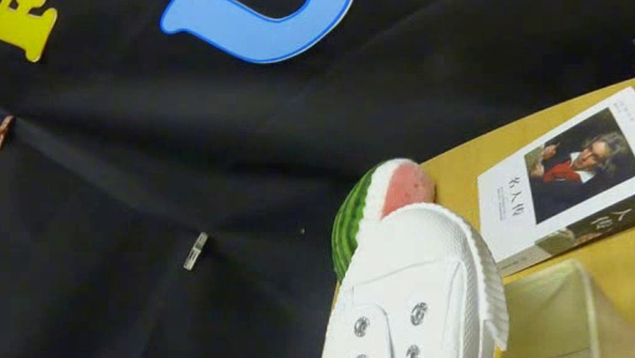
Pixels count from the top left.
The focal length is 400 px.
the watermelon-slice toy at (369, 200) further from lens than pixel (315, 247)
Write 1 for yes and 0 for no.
0
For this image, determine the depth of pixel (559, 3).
Estimated at 0.534 m.
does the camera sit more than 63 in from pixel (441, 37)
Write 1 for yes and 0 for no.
0
